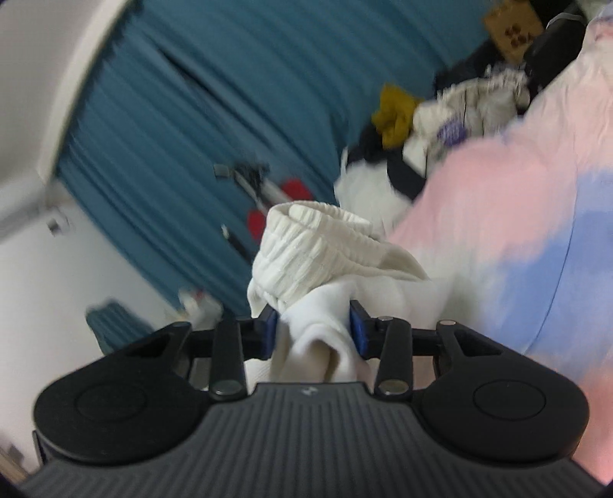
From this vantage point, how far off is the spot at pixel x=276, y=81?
1.38 meters

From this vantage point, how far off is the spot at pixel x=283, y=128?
1.49 meters

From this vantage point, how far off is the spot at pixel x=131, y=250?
1.91 meters

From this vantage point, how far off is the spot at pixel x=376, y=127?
1.19 meters

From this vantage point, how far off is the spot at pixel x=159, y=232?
1.84 meters

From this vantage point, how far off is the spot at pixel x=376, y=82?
1.33 meters

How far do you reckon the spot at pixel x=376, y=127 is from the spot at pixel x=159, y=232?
1.59 meters

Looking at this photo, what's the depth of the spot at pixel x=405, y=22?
1.16 meters

